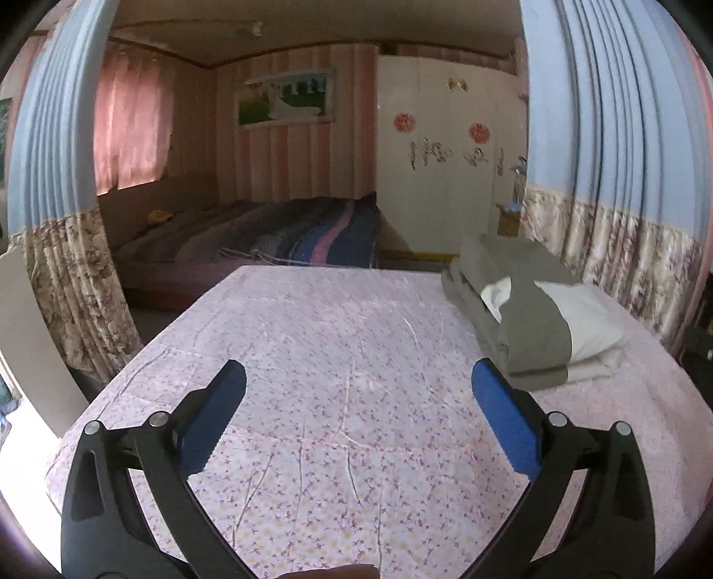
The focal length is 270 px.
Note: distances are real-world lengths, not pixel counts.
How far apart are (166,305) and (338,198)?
7.253ft

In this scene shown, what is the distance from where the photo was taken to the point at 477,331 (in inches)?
15.94

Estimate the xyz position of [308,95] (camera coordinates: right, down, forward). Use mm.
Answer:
(-581, -2252, 2673)

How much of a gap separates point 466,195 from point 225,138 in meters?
3.026

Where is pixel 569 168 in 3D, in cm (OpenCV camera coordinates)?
(52.6, -28.9, 48.2)

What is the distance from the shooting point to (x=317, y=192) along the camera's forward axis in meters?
3.199

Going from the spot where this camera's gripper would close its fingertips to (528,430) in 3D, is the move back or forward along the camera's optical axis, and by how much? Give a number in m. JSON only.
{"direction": "back", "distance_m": 0.071}

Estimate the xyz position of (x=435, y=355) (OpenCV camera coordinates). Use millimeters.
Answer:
(110, 99, 368)

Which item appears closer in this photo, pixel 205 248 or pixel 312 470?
pixel 312 470

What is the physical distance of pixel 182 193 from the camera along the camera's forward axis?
2583mm

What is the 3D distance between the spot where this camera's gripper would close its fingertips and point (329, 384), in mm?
211

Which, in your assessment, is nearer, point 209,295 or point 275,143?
point 209,295

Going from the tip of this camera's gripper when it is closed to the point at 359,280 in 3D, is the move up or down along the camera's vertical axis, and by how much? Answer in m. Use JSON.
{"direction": "up", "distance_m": 0.045}

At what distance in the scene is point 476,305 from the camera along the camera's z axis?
16.51 inches

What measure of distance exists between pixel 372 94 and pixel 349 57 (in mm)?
595

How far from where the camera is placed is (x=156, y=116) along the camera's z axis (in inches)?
74.08

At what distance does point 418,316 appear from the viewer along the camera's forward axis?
0.467 meters

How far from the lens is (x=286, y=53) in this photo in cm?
241.3

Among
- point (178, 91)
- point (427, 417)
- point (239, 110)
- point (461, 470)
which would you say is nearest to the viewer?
point (461, 470)

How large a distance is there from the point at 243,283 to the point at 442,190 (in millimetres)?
2381

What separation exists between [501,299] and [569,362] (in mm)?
140

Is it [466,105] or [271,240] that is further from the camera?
[466,105]

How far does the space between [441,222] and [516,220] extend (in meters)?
0.982

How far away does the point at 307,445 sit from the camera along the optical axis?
23.7 cm

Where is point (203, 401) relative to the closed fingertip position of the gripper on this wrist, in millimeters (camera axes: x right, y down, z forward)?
(-49, 3, -57)

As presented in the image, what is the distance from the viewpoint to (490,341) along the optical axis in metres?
0.337

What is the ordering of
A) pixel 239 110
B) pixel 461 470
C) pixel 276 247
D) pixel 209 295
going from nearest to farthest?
pixel 461 470, pixel 209 295, pixel 276 247, pixel 239 110
